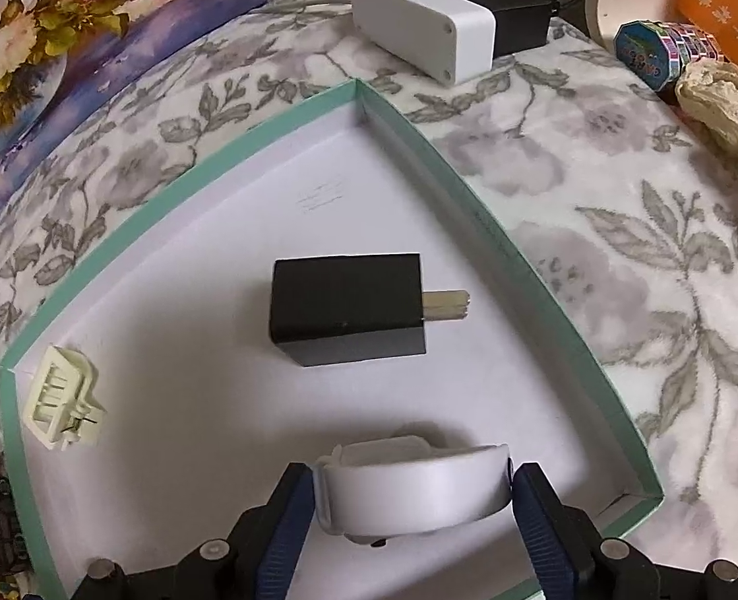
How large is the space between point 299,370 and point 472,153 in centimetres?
13.4

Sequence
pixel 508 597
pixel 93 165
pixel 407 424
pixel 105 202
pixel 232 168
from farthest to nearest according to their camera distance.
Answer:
pixel 93 165, pixel 105 202, pixel 232 168, pixel 407 424, pixel 508 597

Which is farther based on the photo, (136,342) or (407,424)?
(136,342)

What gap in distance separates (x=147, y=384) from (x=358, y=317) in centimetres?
12.8

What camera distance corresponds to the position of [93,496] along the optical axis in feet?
0.549

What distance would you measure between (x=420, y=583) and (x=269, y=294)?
0.455 ft

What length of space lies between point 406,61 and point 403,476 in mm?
246

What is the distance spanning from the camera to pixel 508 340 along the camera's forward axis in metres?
0.152

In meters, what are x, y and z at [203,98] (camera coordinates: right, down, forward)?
(-0.127, -0.157, 0.264)

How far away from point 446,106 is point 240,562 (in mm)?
228

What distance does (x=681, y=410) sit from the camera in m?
0.126

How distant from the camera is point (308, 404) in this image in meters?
0.159

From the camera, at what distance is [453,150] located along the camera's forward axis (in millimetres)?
195

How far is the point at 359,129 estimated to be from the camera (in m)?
0.211

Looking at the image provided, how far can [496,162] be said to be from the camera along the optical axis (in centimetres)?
18.8

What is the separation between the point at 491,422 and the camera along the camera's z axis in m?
0.141

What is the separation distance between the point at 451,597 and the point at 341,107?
23.3cm

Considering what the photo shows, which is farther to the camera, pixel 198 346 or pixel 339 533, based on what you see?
pixel 198 346

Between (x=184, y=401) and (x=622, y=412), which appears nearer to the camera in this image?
(x=622, y=412)

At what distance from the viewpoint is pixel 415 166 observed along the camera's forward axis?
0.605 feet

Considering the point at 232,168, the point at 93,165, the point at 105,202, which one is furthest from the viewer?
the point at 93,165

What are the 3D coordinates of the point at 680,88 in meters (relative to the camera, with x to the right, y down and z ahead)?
(0.185, -0.145, 0.172)

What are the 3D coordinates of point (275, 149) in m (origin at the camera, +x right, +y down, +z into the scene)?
(-0.051, -0.082, 0.204)
